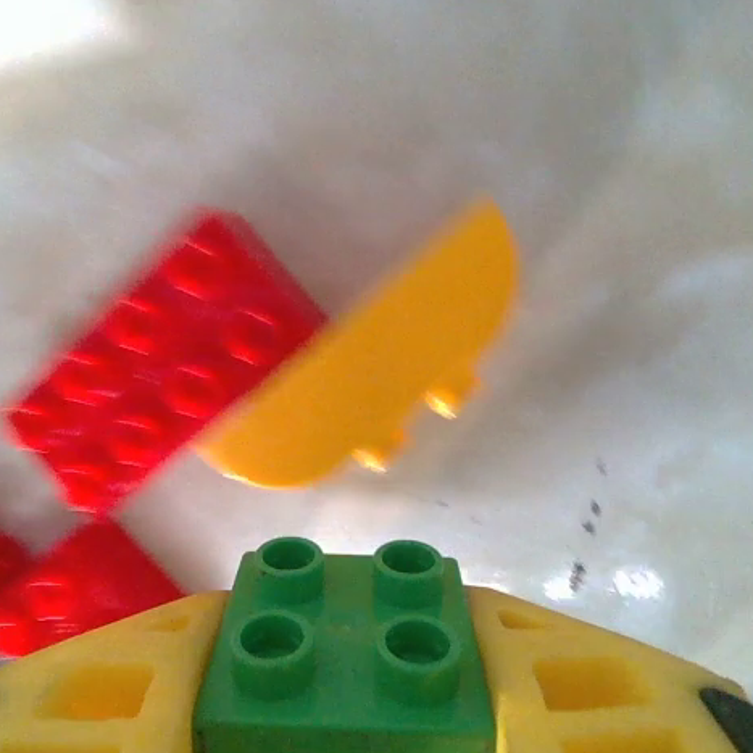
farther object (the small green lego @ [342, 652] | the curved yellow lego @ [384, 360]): The curved yellow lego
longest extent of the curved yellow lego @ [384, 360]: 5.6 cm
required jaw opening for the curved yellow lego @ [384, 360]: 1.9 cm
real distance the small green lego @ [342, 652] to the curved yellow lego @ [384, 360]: 4.6 cm
